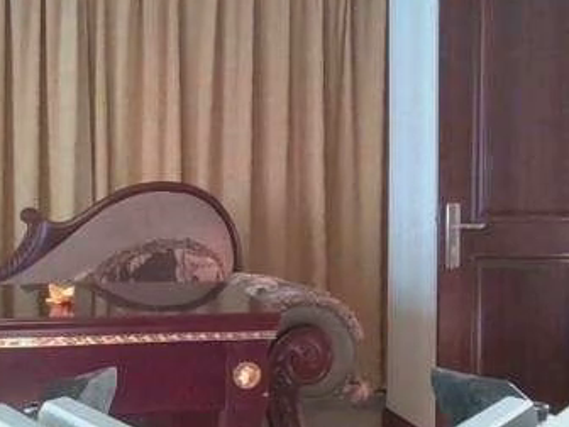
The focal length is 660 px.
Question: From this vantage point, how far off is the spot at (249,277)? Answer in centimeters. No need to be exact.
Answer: 240

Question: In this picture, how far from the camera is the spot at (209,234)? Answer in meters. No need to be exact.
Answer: 2.57

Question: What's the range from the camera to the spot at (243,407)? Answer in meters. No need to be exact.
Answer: 1.03

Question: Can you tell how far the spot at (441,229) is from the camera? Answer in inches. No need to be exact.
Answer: 99

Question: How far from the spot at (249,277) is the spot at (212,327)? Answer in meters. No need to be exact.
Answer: 1.39

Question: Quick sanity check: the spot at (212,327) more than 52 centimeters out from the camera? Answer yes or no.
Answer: Yes

